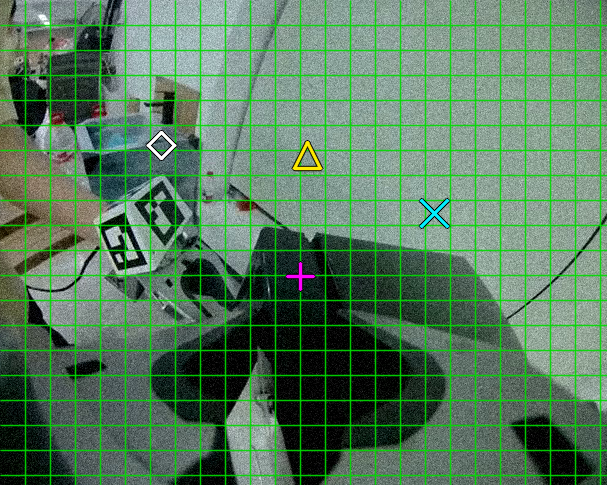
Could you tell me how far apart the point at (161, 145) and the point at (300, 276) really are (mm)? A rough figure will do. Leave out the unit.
844

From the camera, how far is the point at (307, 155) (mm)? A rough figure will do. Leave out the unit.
761

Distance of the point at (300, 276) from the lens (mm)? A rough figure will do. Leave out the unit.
122

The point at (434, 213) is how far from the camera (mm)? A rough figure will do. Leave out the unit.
633

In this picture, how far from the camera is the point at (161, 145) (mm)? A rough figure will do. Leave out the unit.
576

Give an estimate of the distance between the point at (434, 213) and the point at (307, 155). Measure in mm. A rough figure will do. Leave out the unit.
584

